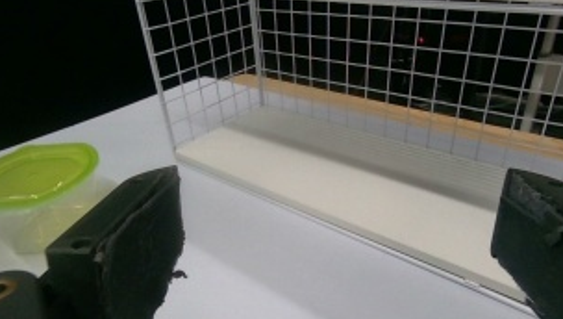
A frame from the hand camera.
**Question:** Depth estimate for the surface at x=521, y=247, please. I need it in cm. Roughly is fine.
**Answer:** 8 centimeters.

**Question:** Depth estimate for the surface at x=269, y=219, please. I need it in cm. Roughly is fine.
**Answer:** 37 centimeters.

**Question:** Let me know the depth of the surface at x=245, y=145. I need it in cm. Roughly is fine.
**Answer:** 46 centimeters.

